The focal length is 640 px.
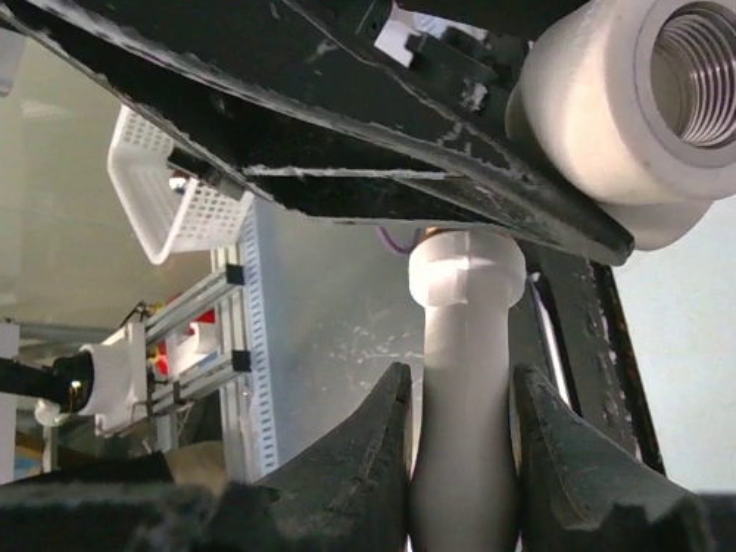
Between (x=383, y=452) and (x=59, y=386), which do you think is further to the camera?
(x=59, y=386)

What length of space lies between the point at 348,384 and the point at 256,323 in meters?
0.210

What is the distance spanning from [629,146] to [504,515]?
6.7cm

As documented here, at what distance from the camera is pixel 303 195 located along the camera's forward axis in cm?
15.4

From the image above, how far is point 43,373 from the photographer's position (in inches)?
39.67

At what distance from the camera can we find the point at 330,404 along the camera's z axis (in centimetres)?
72.3

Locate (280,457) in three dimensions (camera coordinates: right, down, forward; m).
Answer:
(-0.103, 0.219, 0.785)

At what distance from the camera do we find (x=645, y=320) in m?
0.456

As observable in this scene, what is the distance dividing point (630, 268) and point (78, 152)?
173.6 centimetres

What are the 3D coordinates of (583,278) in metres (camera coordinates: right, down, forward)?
(0.176, 0.002, 0.499)

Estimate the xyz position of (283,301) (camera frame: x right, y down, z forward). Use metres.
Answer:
(-0.103, 0.032, 0.826)

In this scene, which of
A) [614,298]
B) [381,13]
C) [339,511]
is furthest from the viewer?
[614,298]

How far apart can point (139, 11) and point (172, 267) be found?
2161 mm

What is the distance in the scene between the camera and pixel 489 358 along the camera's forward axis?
0.416ft

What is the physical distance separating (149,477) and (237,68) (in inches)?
41.44

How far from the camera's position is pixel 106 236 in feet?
6.886

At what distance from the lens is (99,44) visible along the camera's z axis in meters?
0.107

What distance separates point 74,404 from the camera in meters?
1.023

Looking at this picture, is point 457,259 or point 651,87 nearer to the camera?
point 651,87

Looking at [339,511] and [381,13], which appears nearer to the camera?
[339,511]

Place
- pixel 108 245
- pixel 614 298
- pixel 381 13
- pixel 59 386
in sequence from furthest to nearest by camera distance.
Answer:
pixel 108 245
pixel 59 386
pixel 614 298
pixel 381 13

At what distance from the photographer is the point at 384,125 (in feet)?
0.336
